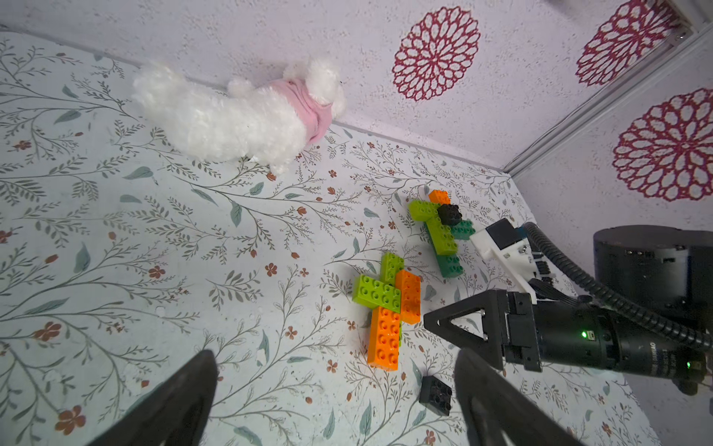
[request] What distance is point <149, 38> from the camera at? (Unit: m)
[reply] 0.425 meters
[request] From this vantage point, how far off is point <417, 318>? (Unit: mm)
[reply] 355 millimeters
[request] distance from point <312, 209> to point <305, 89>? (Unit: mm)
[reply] 171 millimeters
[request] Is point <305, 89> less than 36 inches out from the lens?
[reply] yes
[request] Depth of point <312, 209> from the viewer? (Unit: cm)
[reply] 40.8 centimeters
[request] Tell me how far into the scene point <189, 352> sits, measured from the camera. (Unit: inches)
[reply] 10.2 inches
